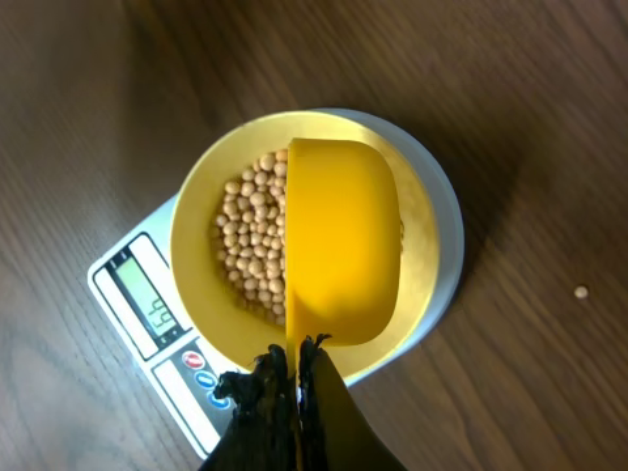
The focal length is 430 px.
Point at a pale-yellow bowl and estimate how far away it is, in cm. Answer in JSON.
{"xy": [240, 334], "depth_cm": 20.7}
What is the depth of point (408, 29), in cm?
25.0
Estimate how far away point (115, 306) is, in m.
0.277
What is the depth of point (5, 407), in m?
0.316
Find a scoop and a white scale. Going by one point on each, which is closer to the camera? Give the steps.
Scoop: pixel (342, 203), depth ~ 11.4 cm
White scale: pixel (182, 364), depth ~ 26.7 cm
Depths: 11.4 < 26.7
Answer: scoop
